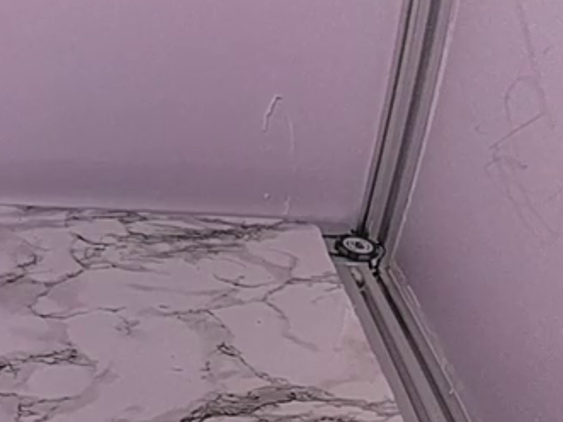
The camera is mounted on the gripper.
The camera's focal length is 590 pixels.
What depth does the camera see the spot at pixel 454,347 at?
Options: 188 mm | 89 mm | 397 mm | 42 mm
397 mm
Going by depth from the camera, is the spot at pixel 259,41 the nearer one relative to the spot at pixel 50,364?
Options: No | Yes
No
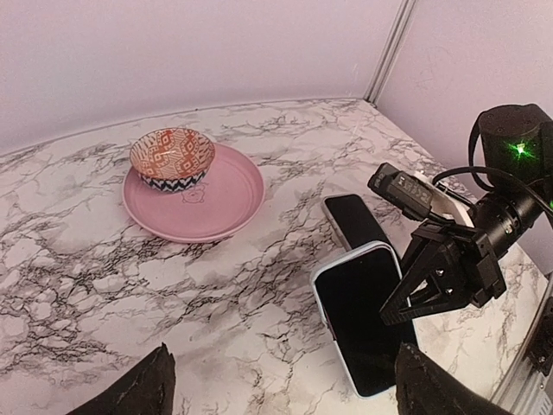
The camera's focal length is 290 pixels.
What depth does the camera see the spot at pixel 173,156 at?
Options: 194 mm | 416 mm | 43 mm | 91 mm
416 mm
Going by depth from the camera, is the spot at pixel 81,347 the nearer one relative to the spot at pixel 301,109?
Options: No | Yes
Yes
